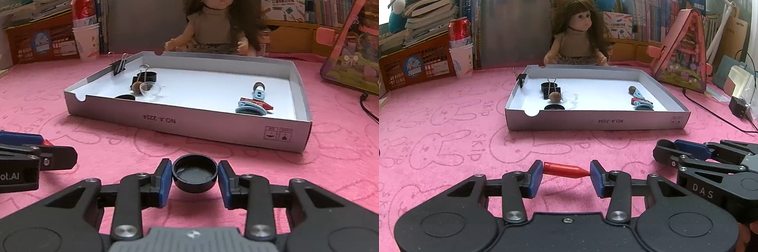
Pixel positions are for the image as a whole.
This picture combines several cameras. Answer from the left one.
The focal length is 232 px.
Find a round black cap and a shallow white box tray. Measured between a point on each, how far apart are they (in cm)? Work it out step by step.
Round black cap: at (195, 177), depth ≈ 15.7 cm
Shallow white box tray: at (188, 126), depth ≈ 23.4 cm
Offset in the image plane ≈ 3.1 cm
Depth offset = 23.4 - 15.7 = 7.7 cm
Distance = √(offset in the image plane² + depth offset²) = √(3.1² + 7.7²) = 8.3 cm
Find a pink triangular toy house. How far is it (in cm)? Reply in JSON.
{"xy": [374, 48], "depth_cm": 31.2}
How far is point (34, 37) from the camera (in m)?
0.629
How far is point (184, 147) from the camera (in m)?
0.227
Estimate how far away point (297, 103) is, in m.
0.281
